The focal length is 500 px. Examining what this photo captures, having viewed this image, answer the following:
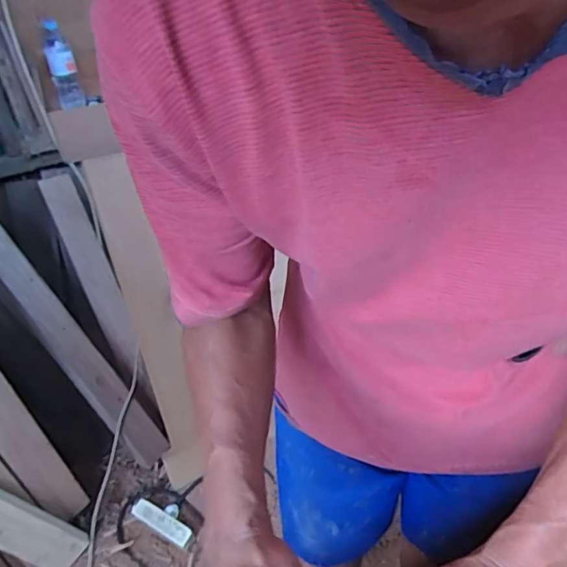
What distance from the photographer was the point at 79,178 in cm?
133.5

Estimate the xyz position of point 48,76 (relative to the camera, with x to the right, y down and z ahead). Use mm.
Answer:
(-570, -503, 1224)

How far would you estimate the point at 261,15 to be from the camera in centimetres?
22.5

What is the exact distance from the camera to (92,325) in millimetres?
1348

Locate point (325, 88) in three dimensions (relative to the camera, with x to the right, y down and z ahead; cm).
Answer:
(2.0, -9.2, 23.7)

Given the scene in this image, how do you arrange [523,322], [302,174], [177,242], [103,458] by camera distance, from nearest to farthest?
1. [302,174]
2. [523,322]
3. [177,242]
4. [103,458]

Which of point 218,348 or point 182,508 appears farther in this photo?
point 182,508

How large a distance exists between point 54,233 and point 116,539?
76.8 cm

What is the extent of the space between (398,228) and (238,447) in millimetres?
204

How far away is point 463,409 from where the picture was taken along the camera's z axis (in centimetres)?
46.6

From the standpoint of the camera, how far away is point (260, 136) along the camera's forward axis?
0.871ft

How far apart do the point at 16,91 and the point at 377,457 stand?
3.680ft

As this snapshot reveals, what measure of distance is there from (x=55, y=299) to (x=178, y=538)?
25.49 inches

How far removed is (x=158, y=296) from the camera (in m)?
1.087

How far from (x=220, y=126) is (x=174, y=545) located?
1161mm

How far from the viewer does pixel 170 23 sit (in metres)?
0.227

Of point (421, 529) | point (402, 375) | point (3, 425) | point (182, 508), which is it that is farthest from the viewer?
point (182, 508)

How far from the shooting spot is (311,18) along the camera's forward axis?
218 mm

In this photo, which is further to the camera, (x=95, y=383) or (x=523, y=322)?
(x=95, y=383)

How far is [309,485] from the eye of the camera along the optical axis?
25.24 inches

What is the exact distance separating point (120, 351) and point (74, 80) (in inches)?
28.36

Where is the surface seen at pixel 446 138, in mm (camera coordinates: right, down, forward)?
(75, -67, 233)
